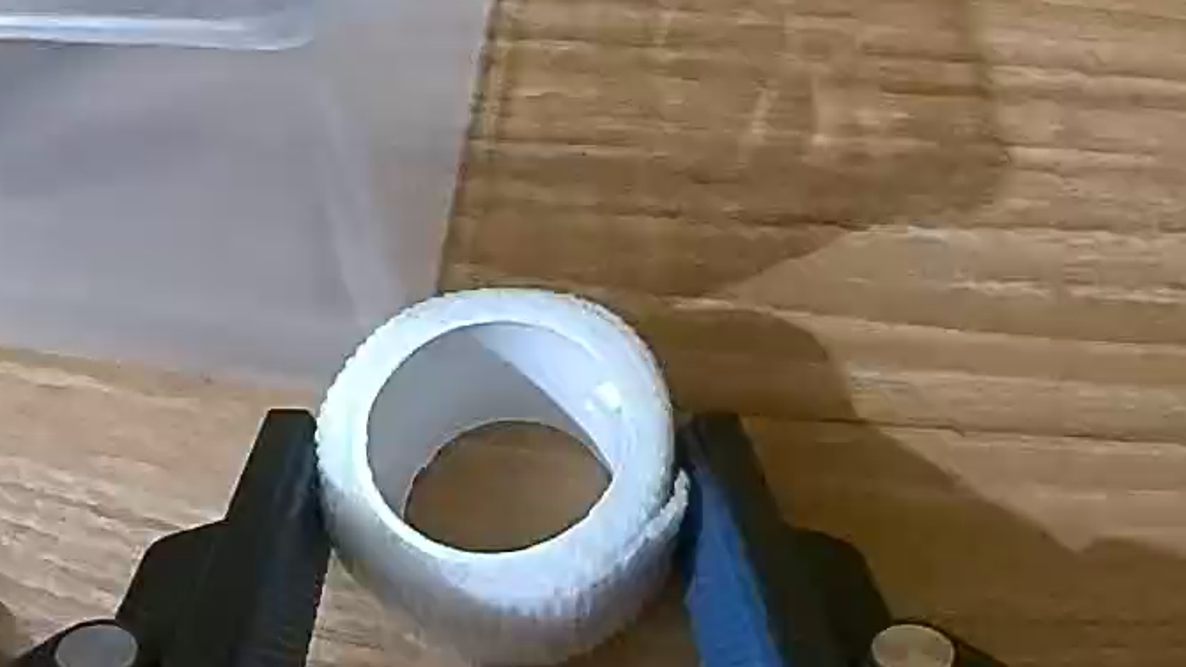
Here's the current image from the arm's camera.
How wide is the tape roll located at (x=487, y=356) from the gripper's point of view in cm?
Maybe 3.6 cm.
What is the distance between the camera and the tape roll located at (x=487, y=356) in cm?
12.2 cm, roughly.
